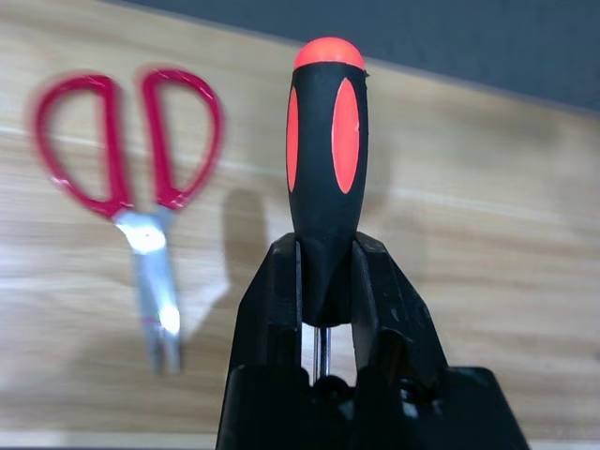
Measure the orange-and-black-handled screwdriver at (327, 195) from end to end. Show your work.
Actual size ≈ 9.0 cm
Endpoints: (327, 37), (327, 326)
Apparent size = 326 − 37 = 289 px
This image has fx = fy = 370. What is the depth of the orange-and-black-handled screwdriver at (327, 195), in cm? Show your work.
Distance from the camera = focal length × actual size / apparent size = 370 × 9.0 / 289 = 11.5 cm
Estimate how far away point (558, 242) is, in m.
0.25
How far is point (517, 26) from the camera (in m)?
0.22
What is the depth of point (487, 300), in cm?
22.2
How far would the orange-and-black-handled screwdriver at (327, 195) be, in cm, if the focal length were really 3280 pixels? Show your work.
Distance from the camera = focal length × actual size / apparent size = 3280 × 9.0 / 289 = 102.1 cm
